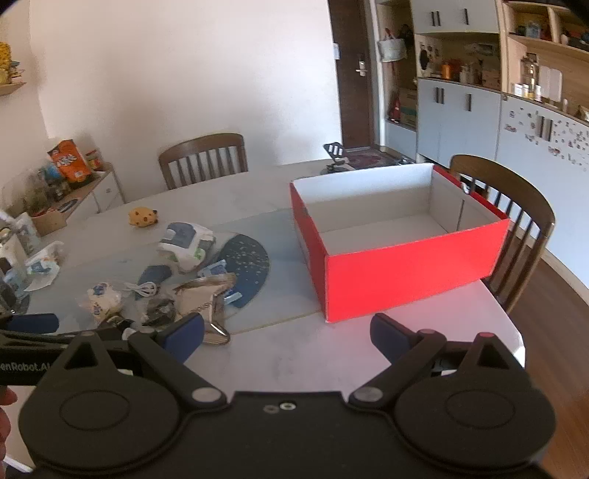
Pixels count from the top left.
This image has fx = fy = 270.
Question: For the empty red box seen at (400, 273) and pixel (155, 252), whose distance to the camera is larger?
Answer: Pixel (155, 252)

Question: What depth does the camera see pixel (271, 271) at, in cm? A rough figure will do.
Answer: 43 centimetres

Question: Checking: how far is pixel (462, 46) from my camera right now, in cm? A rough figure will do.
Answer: 158 centimetres

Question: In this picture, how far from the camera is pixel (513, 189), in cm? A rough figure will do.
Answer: 59 centimetres

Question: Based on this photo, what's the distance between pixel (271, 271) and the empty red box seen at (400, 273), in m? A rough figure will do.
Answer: 0.21 metres

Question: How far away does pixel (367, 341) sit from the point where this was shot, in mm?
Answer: 309 millimetres

